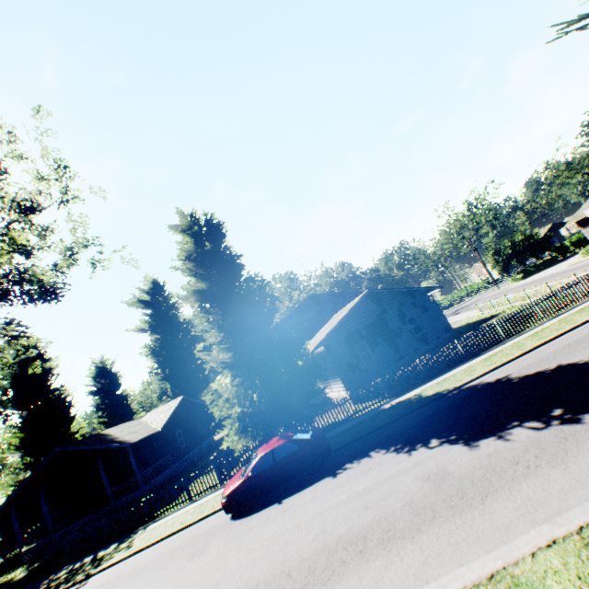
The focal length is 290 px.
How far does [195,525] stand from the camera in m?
12.7

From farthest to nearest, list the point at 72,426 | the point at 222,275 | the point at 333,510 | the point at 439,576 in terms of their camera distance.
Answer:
the point at 72,426, the point at 222,275, the point at 333,510, the point at 439,576

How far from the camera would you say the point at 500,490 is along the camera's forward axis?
6039 millimetres

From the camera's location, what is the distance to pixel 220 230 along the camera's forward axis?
1866cm

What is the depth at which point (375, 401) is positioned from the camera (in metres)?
16.6

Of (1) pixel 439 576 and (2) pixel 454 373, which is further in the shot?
(2) pixel 454 373

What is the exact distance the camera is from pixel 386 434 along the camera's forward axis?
1197 centimetres

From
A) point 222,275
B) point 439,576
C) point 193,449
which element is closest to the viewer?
point 439,576

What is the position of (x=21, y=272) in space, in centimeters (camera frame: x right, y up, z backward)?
(-721, 57, -778)

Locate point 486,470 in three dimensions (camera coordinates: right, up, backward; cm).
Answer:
(446, -410, -685)

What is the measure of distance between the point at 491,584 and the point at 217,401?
13820mm

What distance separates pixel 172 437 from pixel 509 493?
97.1 ft

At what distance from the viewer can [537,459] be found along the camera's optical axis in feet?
21.0

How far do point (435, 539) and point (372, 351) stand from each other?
52.2 ft

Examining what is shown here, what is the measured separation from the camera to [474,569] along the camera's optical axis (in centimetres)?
471

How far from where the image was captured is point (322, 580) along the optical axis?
6059mm

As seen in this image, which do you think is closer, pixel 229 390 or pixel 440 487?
pixel 440 487

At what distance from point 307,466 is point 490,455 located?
6823mm

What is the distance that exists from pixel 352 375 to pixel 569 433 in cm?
1402

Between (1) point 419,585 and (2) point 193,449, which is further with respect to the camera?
(2) point 193,449

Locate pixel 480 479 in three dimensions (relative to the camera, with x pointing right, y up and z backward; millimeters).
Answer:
(4200, -4179, -6637)

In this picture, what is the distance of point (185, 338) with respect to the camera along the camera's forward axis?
4322 cm

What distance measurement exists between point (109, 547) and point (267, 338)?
44.2 ft
